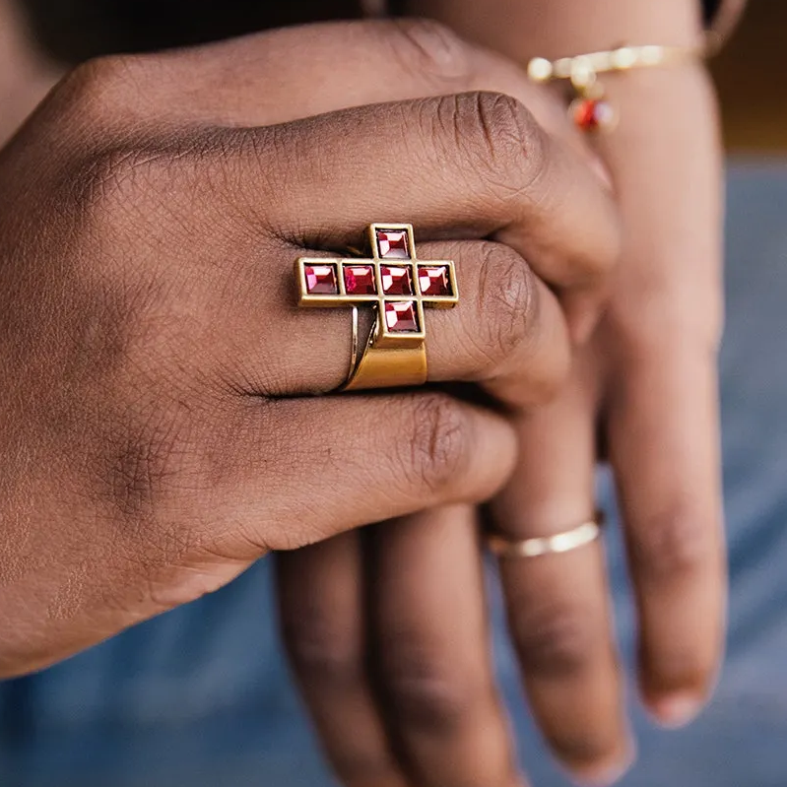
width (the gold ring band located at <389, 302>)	2 centimetres
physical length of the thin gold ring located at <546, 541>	2 centimetres
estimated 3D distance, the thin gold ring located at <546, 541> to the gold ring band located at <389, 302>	7 centimetres
